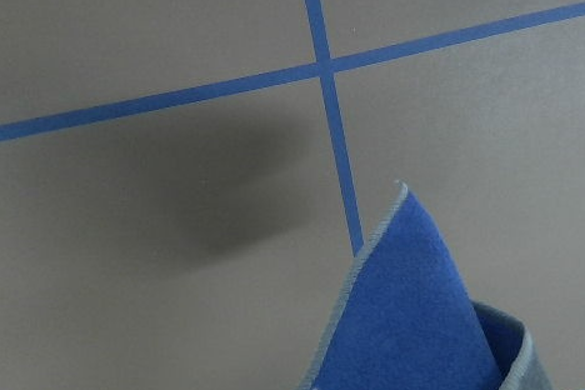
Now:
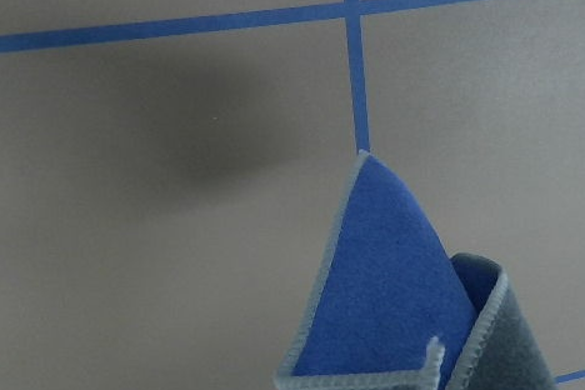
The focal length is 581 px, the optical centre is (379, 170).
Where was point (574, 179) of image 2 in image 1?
[556, 205]
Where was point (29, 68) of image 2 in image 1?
[20, 154]
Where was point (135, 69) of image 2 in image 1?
[122, 145]
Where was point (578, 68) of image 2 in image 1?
[547, 100]
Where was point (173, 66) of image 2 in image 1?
[158, 139]
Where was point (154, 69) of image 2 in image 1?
[140, 143]
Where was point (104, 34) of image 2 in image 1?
[90, 115]
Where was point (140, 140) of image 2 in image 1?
[132, 211]
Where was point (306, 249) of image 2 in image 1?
[303, 298]
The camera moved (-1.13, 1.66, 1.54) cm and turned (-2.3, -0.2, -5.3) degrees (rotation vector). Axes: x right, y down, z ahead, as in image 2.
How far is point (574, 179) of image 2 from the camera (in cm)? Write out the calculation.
Same point in image 1: (556, 205)
Lens distortion: small
With the camera's turn undone = (556, 205) rotated by (2.3, 0.2, 5.3) degrees = (555, 198)
Disparity in x = 555 − 574 = -19 px
Pixels from centre = 555 − 379 = 176 px
Depth = (focal length × move right − pixels from centre × move ahead) ÷ disparity = (581 × (-1.13) − 176 × 1.54) ÷ (-19) = (-656.53 − 271.04) ÷ (-19) = -927.57 ÷ (-19) = 48.8 cm
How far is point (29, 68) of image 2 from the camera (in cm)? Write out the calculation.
Same point in image 1: (20, 154)
Lens distortion: small
With the camera's turn undone = (20, 154) rotated by (2.3, 0.2, 5.3) degrees = (26, 98)
Disparity in y = 98 − 68 = 30 px
Pixels from centre = 98 − 170 = -72 px
Depth = (focal length × move down − pixels from centre × move ahead) ÷ disparity = (581 × 1.66 − (-72) × 1.54) ÷ 30 = (964.46 − (-110.88)) ÷ 30 = 1075.34 ÷ 30 = 35.8 cm
